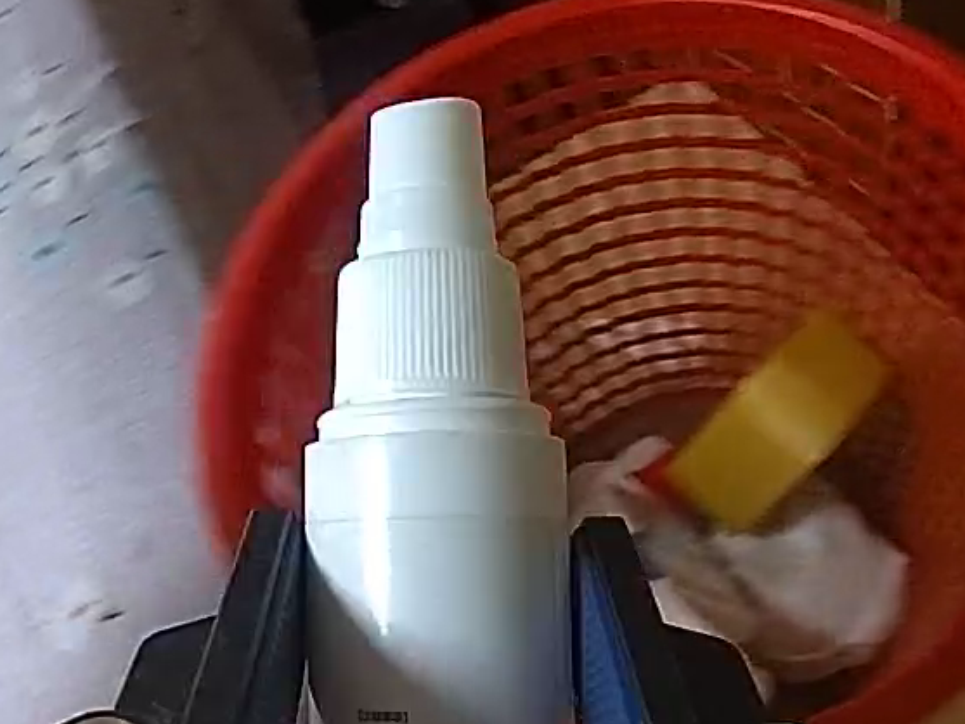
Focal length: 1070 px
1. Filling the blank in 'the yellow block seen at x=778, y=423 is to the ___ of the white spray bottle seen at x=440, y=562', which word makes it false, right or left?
Left.
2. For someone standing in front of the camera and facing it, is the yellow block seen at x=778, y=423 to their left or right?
Left.
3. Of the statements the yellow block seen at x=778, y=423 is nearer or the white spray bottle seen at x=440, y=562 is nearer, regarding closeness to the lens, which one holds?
The white spray bottle is nearer.
